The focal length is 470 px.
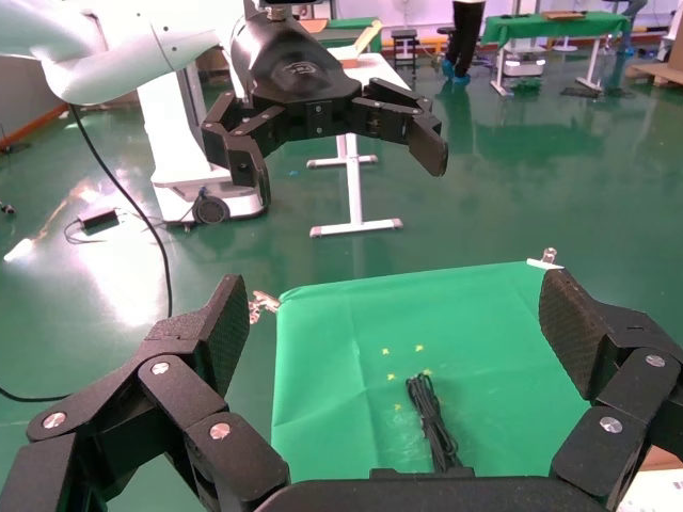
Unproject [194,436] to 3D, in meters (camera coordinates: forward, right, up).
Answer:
(0.081, -0.025, -0.031)

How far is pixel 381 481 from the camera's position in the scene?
6.7 cm

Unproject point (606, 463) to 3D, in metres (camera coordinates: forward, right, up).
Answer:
(0.069, 0.041, -0.032)

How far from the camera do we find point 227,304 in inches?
5.17

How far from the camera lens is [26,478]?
75mm

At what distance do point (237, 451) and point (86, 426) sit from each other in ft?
0.10

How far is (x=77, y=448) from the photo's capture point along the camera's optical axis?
8.4 cm

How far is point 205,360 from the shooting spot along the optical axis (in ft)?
0.37

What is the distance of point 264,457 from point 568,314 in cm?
9.4

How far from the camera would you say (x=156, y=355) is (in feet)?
0.35

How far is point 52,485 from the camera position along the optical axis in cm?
7.4

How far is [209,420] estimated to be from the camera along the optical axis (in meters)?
0.08

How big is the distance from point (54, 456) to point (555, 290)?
0.13 m

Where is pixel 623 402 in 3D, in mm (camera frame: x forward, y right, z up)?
(83, 52, -27)

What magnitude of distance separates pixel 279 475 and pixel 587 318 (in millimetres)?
88

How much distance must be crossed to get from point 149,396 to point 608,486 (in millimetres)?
85

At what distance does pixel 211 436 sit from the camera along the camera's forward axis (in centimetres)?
8.0
